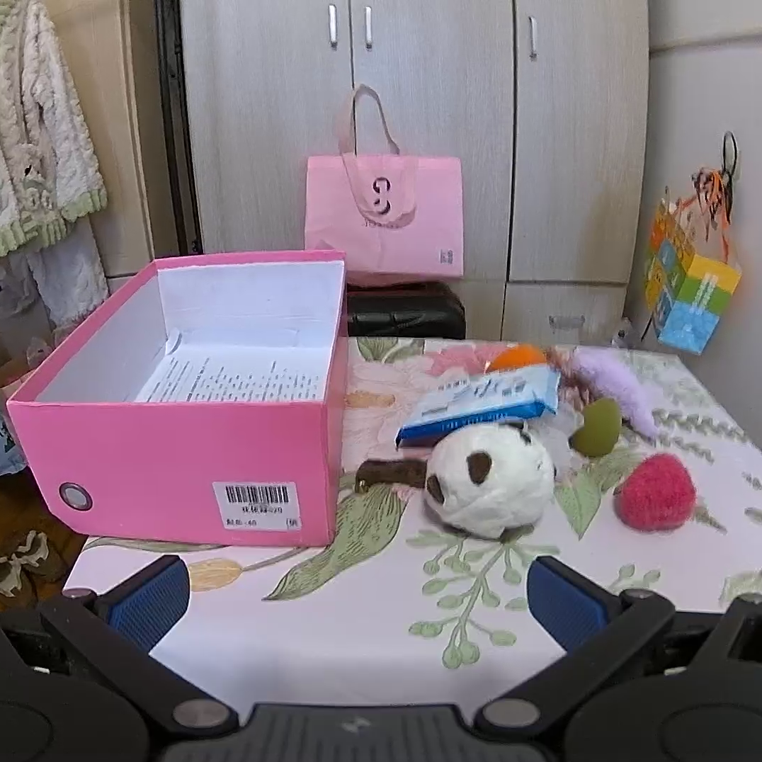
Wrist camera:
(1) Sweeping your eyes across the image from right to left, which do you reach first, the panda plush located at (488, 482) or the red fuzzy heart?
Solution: The red fuzzy heart
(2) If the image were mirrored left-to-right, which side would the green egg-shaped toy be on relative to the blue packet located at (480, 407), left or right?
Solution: Left
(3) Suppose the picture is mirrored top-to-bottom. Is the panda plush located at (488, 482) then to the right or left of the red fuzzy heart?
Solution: Left
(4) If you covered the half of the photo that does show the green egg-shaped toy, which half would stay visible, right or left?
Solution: Left
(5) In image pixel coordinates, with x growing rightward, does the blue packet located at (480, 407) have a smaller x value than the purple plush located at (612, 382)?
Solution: Yes
